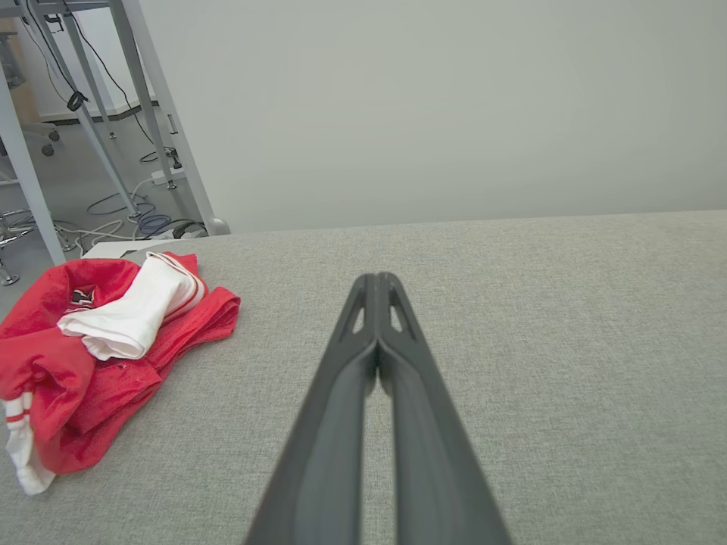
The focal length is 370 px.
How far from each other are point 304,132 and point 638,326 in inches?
21.52

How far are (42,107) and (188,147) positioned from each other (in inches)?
113.13

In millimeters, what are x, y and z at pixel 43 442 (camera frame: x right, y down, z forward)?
(-183, 98, 206)

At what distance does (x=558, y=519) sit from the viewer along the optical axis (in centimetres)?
19.8

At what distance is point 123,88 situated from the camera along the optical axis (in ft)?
8.47

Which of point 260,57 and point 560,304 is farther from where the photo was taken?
point 260,57

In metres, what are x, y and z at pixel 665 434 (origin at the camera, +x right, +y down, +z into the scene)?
(0.186, 0.100, 0.223)

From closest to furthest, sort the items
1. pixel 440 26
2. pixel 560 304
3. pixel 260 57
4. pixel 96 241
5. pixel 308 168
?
pixel 560 304, pixel 440 26, pixel 260 57, pixel 308 168, pixel 96 241

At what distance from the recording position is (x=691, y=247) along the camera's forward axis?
0.37m

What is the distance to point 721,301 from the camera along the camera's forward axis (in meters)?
0.30

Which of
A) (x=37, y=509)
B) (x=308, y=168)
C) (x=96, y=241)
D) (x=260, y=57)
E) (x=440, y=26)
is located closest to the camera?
(x=37, y=509)

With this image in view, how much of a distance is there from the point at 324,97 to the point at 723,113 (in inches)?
24.26

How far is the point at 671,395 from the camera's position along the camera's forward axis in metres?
0.24

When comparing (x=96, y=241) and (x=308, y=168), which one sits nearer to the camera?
(x=308, y=168)

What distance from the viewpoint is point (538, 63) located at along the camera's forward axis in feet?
1.71

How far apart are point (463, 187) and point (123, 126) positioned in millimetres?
2729

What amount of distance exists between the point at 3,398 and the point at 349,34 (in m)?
0.56

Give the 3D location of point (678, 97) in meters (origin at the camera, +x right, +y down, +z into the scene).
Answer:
(0.470, -0.262, 0.524)

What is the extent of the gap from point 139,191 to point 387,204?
1.32 m

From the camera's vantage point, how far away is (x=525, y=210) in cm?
67.2

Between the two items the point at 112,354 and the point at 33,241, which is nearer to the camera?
the point at 112,354

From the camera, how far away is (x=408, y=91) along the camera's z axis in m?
0.57

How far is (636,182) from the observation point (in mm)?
613
